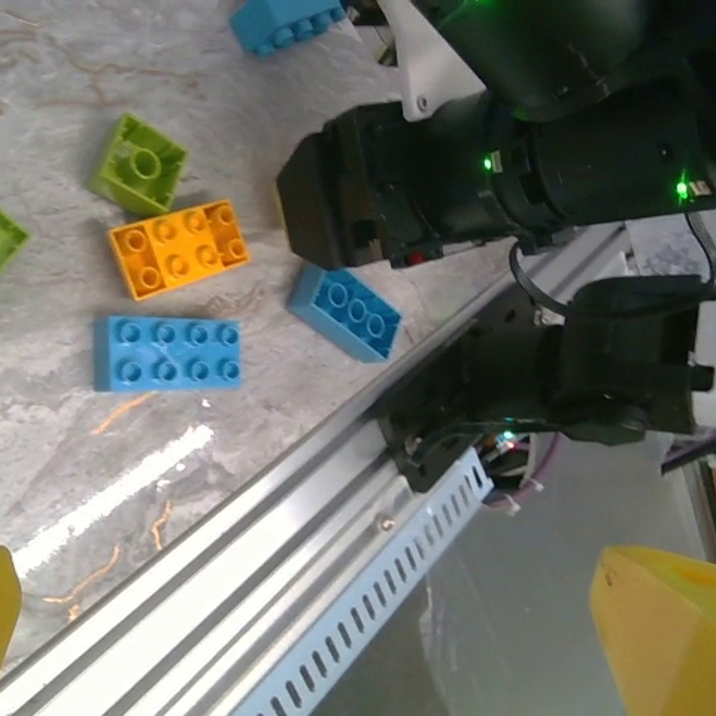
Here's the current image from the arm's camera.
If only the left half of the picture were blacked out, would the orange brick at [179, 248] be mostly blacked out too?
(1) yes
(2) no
1
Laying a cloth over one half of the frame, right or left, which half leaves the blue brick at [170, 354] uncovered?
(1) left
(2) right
2
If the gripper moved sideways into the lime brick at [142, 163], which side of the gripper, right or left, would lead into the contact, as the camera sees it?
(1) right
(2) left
2
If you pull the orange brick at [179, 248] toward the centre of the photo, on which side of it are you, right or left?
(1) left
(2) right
2
